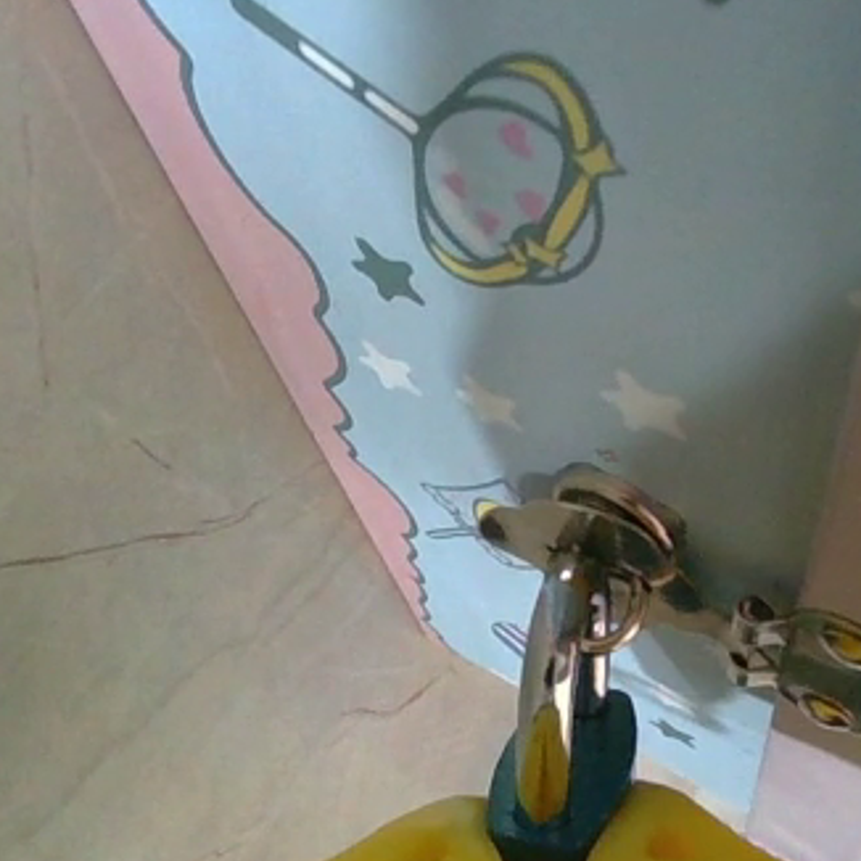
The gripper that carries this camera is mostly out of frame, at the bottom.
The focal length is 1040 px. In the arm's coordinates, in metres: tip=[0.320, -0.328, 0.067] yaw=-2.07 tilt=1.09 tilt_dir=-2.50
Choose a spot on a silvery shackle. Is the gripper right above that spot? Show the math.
Silvery shackle: at (555, 616)
Spot straight below the gripper: (150, 640)
Error right in the image ~ 0.009 m
Error up in the image ~ 0.023 m
Image right, in the arm's axes = (cos(yaw), sin(yaw)) = (cos(-2.07), sin(-2.07)) = (-0.479, -0.878)
Image up, in the arm's axes = (-sin(yaw), cos(yaw)) = (0.878, -0.479)
Move = error right * image right + error up * image up = 0.009 * (-0.479, -0.878) + 0.023 * (0.878, -0.479) = (0.016, -0.019) m
Target = tip + move = (0.320, -0.328) + (0.016, -0.019) = (0.336, -0.347) m
Distance to move = sqrt(0.016**2 + (-0.019)**2) = 0.025 m
Lined up (within 0.02 m)? 0.025 >= 0.02, so no
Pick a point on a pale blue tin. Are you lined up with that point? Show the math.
Pale blue tin: at (571, 146)
Spot straight below the gripper: (150, 640)
Error right in the image ~ 0.013 m
Error up in the image ~ 0.063 m
Image right, in the arm's axes = (cos(yaw), sin(yaw)) = (cos(-2.07), sin(-2.07)) = (-0.479, -0.878)
Image up, in the arm's axes = (-sin(yaw), cos(yaw)) = (0.878, -0.479)
Move = error right * image right + error up * image up = 0.013 * (-0.479, -0.878) + 0.063 * (0.878, -0.479) = (0.049, -0.042) m
Target = tip + move = (0.320, -0.328) + (0.049, -0.042) = (0.369, -0.370) m
Distance to move = sqrt(0.049**2 + (-0.042)**2) = 0.065 m
Lined up (within 0.02 m)? 0.065 >= 0.02, so no
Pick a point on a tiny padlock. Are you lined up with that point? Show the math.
Tiny padlock: at (600, 526)
Spot straight below the gripper: (150, 640)
Error right in the image ~ 0.017 m
Error up in the image ~ 0.026 m
Image right, in the arm's axes = (cos(yaw), sin(yaw)) = (cos(-2.07), sin(-2.07)) = (-0.479, -0.878)
Image up, in the arm's axes = (-sin(yaw), cos(yaw)) = (0.878, -0.479)
Move = error right * image right + error up * image up = 0.017 * (-0.479, -0.878) + 0.026 * (0.878, -0.479) = (0.015, -0.027) m
Target = tip + move = (0.320, -0.328) + (0.015, -0.027) = (0.335, -0.355) m
Distance to move = sqrt(0.015**2 + (-0.027)**2) = 0.031 m
Lined up (within 0.02 m)? 0.031 >= 0.02, so no
